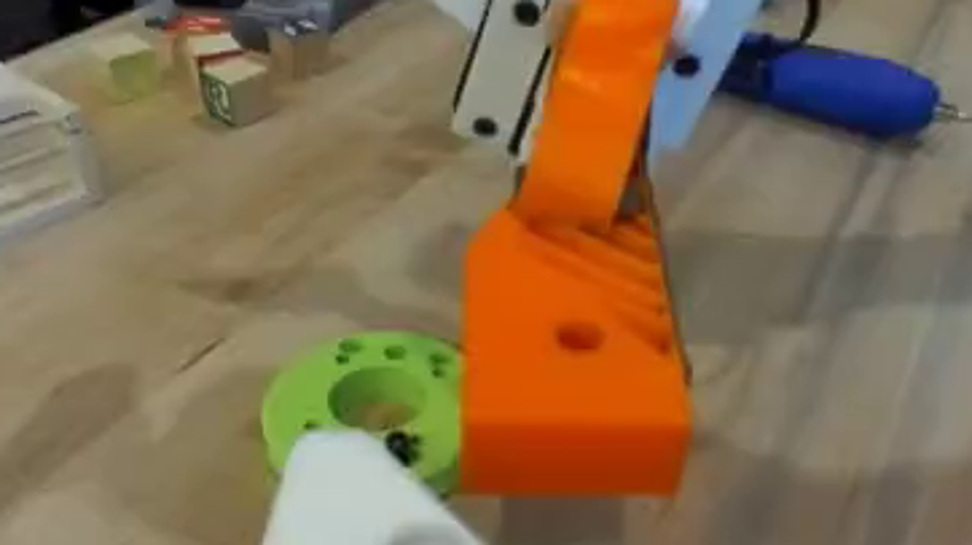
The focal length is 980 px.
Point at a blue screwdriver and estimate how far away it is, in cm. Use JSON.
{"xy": [847, 89], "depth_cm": 62.0}
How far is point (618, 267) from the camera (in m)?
0.187
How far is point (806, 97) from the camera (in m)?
0.634
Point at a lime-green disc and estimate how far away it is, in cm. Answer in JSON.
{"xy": [377, 382], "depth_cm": 40.0}
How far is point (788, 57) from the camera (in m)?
0.639
